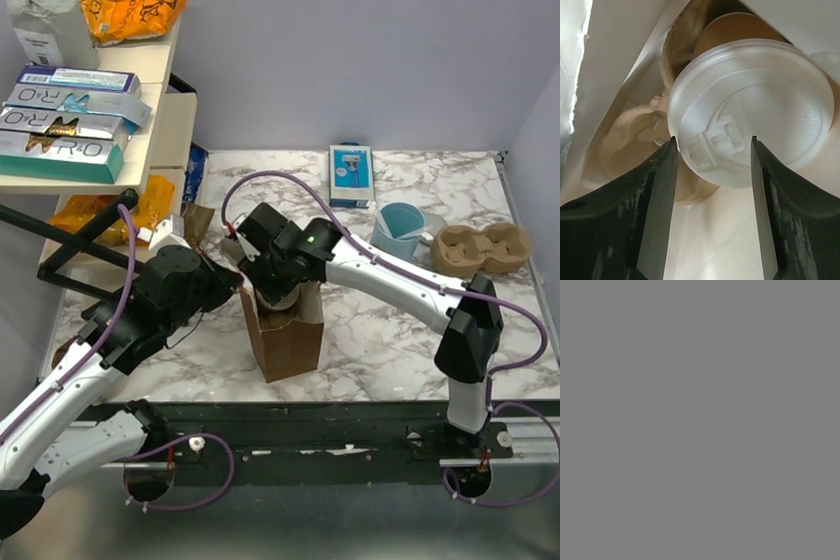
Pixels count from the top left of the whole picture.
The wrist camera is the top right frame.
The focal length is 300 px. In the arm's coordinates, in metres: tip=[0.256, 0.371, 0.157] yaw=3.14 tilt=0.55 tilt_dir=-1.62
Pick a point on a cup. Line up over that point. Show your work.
Cup: at (751, 113)
Going straight down, the gripper lands at: (714, 139)
Offset right in the image ≈ 0.019 m
Offset up in the image ≈ 0.015 m
Image right, in the arm's axes = (cos(yaw), sin(yaw)) = (cos(3.14), sin(3.14)) = (-1.000, 0.002)
Image up, in the arm's axes = (-sin(yaw), cos(yaw)) = (-0.002, -1.000)
Move = offset right * image right + offset up * image up = 0.019 * (-1.000, 0.002) + 0.015 * (-0.002, -1.000) = (-0.019, -0.015) m
Goal = tip + move = (0.256, 0.371) + (-0.019, -0.015) = (0.237, 0.356) m
Distance to move = sqrt((-0.019)^2 + (-0.015)^2) = 0.024 m
Already lined up (within 0.02 m)? 0.024 >= 0.02, so no
